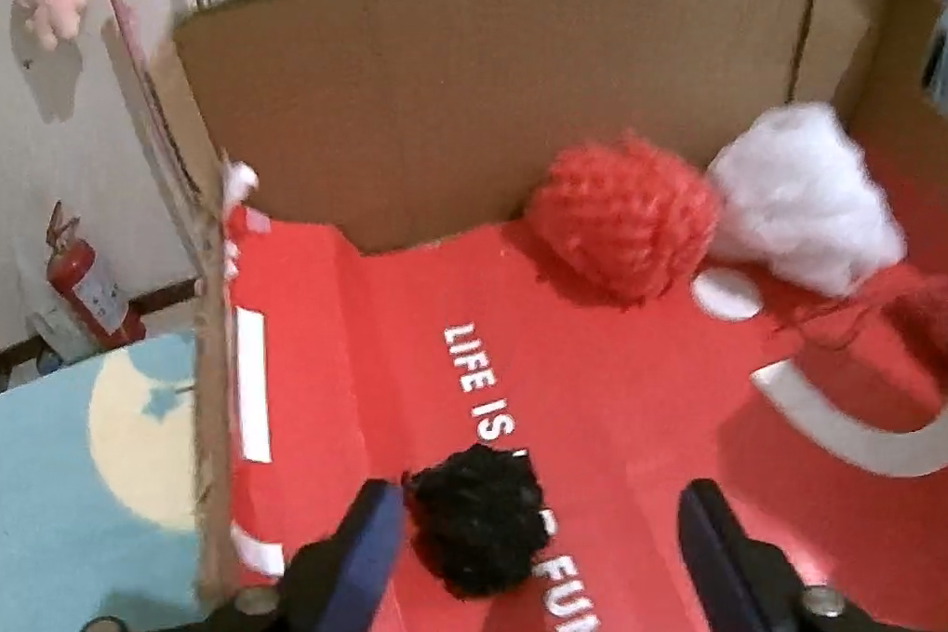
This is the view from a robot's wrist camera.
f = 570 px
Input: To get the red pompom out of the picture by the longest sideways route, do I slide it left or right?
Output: Left
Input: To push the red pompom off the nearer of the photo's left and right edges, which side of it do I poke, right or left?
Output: Left
